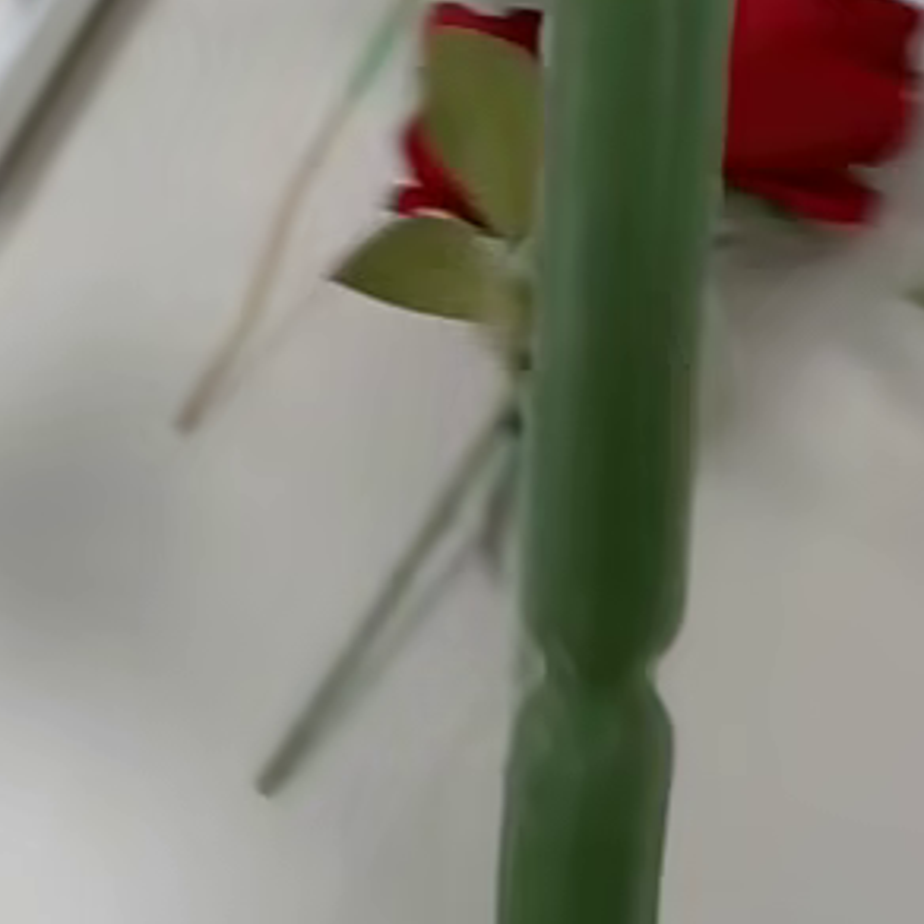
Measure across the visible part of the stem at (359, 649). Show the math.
Real size ≈ 15.5 cm
Opposite edges: (266, 794), (514, 409)
Size in the image = √((514 - 266)² + (794 - 409)²) = 458 px
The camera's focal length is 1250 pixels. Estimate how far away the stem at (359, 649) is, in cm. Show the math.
Depth = focal length × real size / size in the image = 1250 × 15.5 / 458 = 42.3 cm
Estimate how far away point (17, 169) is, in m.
0.696
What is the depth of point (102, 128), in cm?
65.1
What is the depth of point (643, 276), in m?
0.069
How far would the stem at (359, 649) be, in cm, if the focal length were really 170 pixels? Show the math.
Depth = focal length × real size / size in the image = 170 × 15.5 / 458 = 5.8 cm
